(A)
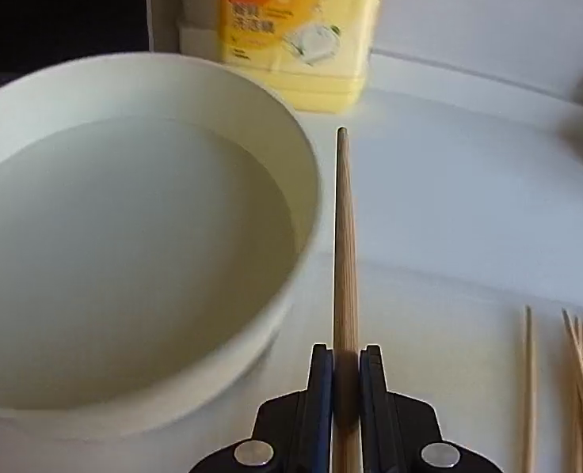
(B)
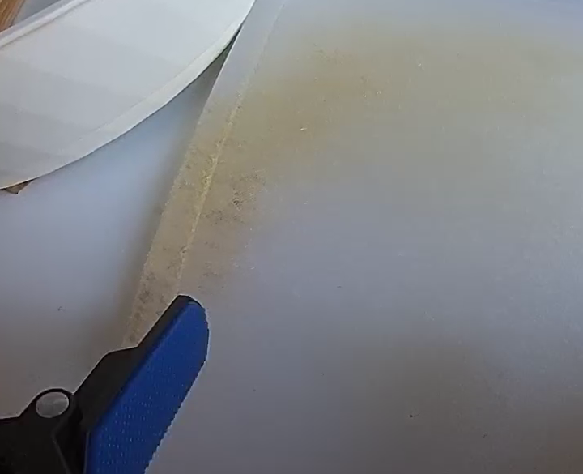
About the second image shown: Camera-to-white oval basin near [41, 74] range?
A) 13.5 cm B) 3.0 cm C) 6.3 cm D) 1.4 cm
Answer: A)
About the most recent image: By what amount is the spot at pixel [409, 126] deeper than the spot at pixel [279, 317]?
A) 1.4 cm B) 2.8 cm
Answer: B)
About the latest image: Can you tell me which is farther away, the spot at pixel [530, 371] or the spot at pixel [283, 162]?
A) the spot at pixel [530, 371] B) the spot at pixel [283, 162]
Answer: B)
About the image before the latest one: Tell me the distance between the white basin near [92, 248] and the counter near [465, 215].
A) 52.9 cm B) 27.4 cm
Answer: B)
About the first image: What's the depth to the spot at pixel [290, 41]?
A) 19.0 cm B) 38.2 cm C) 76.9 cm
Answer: B)
